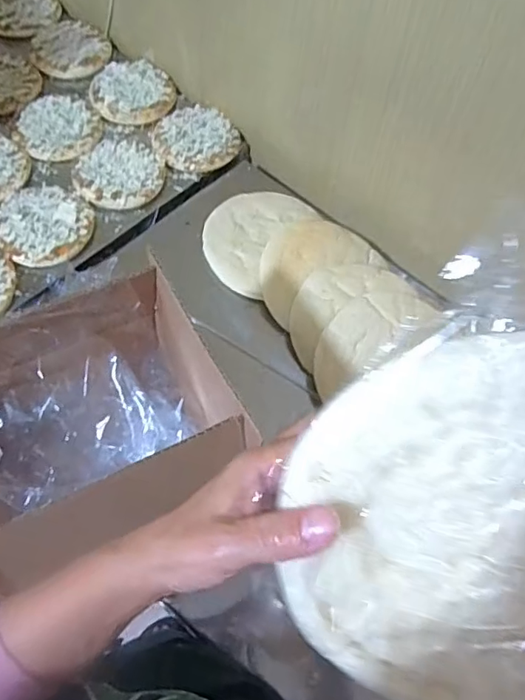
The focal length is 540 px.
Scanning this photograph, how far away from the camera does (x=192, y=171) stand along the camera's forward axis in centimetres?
94.0

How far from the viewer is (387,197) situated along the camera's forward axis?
857 millimetres

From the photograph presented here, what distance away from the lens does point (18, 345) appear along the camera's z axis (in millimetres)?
487

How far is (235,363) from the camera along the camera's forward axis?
0.787 meters

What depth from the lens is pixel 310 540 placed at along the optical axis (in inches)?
8.75

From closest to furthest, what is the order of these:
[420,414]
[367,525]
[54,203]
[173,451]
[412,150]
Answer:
1. [420,414]
2. [367,525]
3. [173,451]
4. [412,150]
5. [54,203]

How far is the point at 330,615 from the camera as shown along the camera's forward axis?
251 mm

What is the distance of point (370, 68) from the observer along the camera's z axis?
28.77 inches

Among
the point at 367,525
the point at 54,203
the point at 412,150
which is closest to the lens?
the point at 367,525

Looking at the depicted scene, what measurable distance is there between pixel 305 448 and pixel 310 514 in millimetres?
28

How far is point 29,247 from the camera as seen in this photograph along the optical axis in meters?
0.816

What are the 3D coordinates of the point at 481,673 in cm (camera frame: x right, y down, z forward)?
(10.9, 16.1, 26.3)

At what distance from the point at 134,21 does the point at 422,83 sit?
0.608 meters

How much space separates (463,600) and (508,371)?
11.8 cm

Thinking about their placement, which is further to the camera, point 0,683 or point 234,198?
point 234,198

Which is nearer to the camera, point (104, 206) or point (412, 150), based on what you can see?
point (412, 150)

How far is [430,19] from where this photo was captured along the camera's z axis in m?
0.637

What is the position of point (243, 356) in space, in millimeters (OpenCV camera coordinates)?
(-28, 10, 788)

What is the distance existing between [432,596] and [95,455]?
414 mm

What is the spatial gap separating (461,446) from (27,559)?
31.5 cm

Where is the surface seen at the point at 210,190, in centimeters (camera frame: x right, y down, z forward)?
(-8.7, -26.5, 91.6)

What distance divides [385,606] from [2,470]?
426mm

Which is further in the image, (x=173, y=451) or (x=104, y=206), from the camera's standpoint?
(x=104, y=206)
